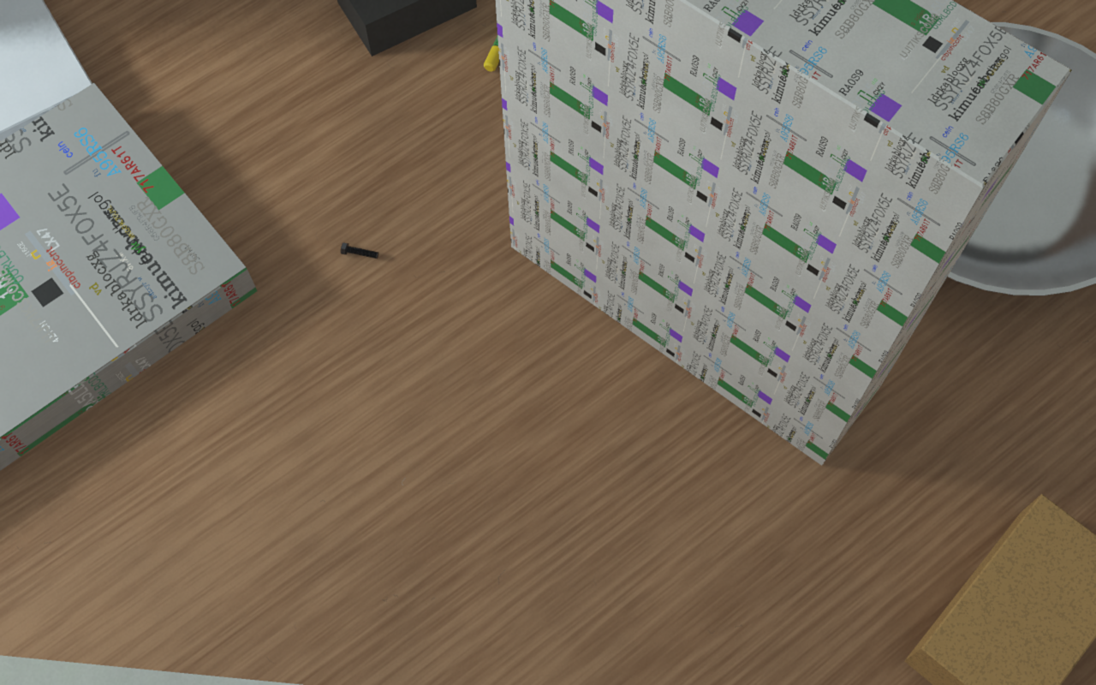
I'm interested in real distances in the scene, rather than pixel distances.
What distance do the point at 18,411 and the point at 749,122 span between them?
0.398m

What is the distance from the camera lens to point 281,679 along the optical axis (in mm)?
639

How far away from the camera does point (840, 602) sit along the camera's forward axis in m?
0.652

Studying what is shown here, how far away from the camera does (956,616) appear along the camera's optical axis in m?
0.616

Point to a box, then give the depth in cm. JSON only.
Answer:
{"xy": [763, 177], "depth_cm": 50.5}

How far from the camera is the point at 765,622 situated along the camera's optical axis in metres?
0.649

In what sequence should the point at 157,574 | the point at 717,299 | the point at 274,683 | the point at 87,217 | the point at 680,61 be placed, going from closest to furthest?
the point at 274,683 < the point at 680,61 < the point at 717,299 < the point at 157,574 < the point at 87,217

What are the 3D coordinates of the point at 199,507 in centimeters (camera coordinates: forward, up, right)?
(67.3, -8.3, -17.5)

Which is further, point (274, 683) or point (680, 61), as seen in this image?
point (680, 61)

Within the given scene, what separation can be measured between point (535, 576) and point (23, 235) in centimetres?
32.2

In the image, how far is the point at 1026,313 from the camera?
2.340 feet

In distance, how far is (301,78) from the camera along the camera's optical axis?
2.543ft

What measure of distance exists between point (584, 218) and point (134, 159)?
25.7 cm

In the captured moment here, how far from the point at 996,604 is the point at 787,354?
151 millimetres

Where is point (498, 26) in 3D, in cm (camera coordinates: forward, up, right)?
(55.0, 12.9, -2.0)

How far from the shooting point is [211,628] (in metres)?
0.649

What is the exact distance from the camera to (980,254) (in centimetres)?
72.3
